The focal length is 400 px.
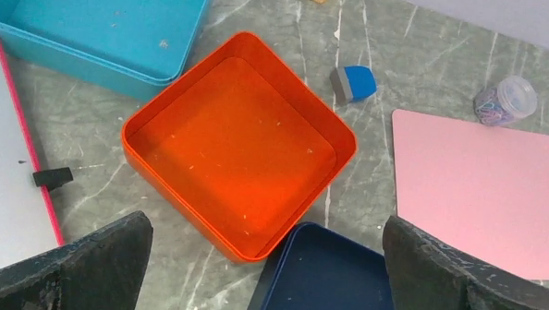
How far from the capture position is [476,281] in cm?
8.1

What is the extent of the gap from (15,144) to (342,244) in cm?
32.9

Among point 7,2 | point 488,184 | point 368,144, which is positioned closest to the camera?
point 7,2

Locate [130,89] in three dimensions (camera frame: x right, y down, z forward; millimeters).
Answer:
(-148, -67, 418)

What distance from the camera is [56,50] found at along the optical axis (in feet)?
1.252

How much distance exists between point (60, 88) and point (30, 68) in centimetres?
3.5

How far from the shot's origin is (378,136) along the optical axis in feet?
1.695

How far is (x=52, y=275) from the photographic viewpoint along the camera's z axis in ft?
0.279

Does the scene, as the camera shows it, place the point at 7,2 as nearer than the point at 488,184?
Yes

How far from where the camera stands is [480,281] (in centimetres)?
8.1

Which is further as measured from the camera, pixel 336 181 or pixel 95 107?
pixel 336 181

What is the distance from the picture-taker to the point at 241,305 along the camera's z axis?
409 millimetres

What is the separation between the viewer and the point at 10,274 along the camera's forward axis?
86 millimetres

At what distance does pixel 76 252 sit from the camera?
0.326 feet

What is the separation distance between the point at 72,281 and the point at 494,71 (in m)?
0.667

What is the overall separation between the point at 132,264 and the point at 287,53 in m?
0.420

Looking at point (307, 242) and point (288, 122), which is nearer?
point (307, 242)

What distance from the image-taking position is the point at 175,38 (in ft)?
1.541

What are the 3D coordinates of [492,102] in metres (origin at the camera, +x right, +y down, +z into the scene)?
(0.302, -0.072, 0.547)

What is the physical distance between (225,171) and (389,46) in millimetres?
300

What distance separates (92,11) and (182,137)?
6.85 inches

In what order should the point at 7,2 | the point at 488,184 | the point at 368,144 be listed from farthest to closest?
the point at 488,184
the point at 368,144
the point at 7,2

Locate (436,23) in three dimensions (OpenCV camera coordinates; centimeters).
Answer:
(24.5, -19.9, 60.3)
